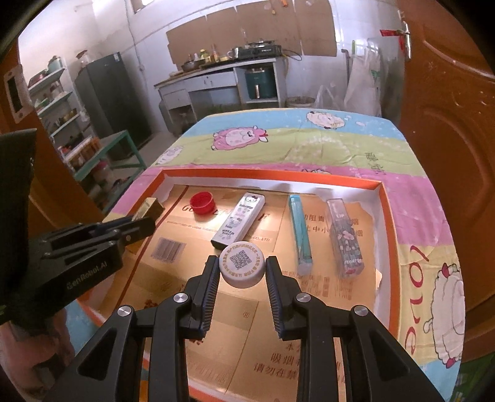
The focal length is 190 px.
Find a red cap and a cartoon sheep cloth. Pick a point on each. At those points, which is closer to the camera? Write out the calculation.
Red cap: at (201, 203), depth: about 23.9 cm
Cartoon sheep cloth: at (238, 137), depth: about 37.0 cm
Depths: 23.9 < 37.0
Answer: red cap
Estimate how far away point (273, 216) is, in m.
0.208
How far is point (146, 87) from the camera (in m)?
1.986
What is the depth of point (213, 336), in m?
0.135
